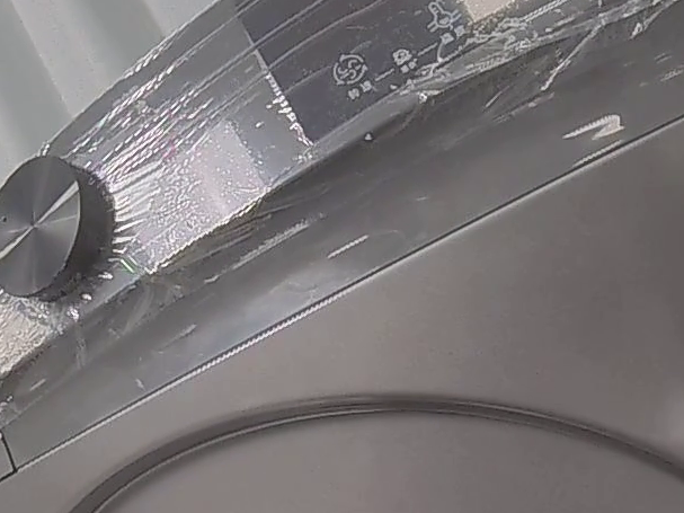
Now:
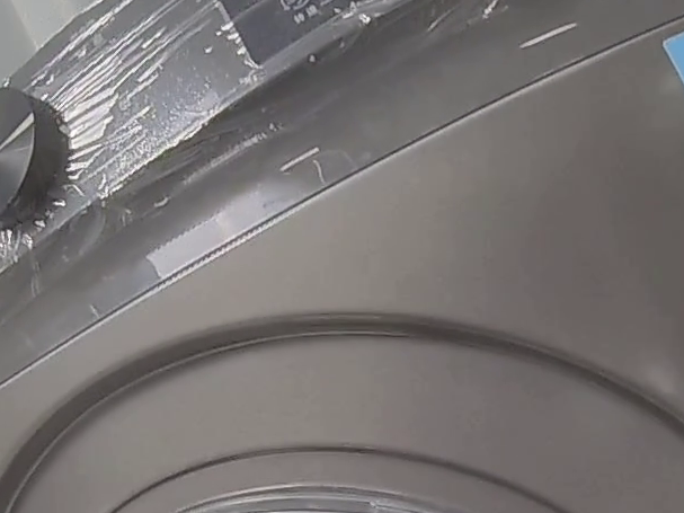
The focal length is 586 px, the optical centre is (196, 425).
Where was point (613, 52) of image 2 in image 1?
[669, 129]
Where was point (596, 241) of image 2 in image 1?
[648, 321]
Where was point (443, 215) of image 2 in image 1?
[497, 297]
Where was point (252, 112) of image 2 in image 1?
[306, 190]
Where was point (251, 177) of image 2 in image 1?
[304, 258]
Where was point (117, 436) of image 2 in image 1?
[163, 507]
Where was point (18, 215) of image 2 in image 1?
[63, 287]
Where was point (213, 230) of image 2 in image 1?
[264, 308]
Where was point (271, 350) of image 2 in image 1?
[322, 427]
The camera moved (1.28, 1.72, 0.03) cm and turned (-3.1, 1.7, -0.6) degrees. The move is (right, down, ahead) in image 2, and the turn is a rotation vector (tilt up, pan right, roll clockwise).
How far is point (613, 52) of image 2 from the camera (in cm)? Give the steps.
Match in image 1: (669, 129)
Lens distortion: too large to triangulate
Depth ≈ 13.4 cm
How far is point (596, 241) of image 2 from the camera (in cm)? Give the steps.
Match in image 1: (648, 321)
Lens distortion: too large to triangulate
Depth ≈ 15.3 cm
